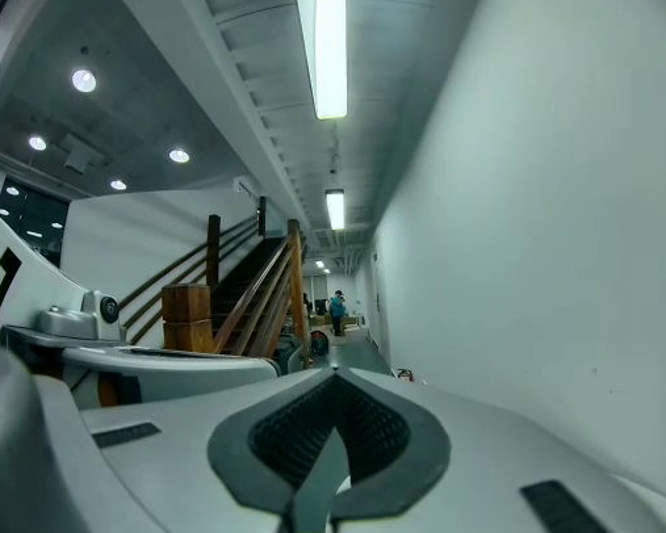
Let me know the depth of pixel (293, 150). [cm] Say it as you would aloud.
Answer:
One hundred seventy-six centimetres.
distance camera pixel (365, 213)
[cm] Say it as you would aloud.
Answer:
Three hundred thirty-one centimetres.
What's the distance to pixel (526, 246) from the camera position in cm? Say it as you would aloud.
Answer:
Forty-six centimetres.
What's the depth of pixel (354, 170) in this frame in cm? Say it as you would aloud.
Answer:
Two hundred twelve centimetres.
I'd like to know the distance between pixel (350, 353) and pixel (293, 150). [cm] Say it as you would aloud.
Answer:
Three hundred fifty-two centimetres.
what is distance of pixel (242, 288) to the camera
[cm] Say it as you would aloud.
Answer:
Two hundred ninety-six centimetres.
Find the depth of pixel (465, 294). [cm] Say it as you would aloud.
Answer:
Eighty-three centimetres.
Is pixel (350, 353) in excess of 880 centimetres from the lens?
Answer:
No.
